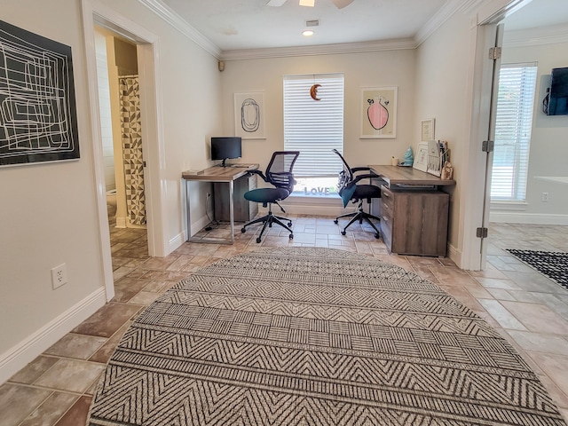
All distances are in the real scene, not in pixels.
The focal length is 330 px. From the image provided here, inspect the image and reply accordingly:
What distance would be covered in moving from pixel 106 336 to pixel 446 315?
221 cm

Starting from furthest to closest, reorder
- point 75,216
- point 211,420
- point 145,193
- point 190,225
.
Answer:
point 190,225
point 145,193
point 75,216
point 211,420

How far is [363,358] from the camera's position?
1.80 meters

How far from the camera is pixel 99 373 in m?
1.72

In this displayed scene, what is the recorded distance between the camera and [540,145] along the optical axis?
4.41 meters

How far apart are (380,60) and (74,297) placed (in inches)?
181

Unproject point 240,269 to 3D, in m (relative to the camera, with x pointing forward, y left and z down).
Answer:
(3.08, 0.40, 0.52)

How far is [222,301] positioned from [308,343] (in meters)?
0.79

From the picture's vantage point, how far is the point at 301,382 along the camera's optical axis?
1.62 metres

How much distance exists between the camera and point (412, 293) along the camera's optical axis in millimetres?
2594

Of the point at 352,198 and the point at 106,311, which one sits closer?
the point at 106,311

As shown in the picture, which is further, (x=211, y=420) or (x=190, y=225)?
(x=190, y=225)

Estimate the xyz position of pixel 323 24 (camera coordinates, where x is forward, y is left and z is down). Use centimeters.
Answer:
(383, -46, -218)

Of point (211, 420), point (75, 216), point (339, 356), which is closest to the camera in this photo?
point (211, 420)

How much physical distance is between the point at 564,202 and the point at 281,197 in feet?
12.7

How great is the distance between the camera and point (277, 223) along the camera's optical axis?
4.31 metres

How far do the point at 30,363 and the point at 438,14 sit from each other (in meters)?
4.53

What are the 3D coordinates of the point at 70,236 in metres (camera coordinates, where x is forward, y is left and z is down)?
(2.12, 1.36, 0.15)

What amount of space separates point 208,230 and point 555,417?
3761 mm

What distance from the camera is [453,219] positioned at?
329 centimetres

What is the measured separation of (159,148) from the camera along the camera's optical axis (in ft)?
10.8

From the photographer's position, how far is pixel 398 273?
2979 millimetres
